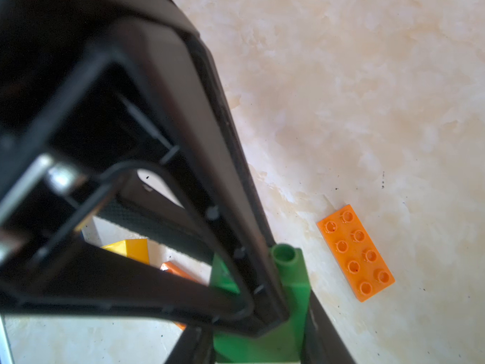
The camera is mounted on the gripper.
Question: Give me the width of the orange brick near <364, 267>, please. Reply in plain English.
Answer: Width-wise, the orange brick near <364, 267> comes in at 3.2 cm.

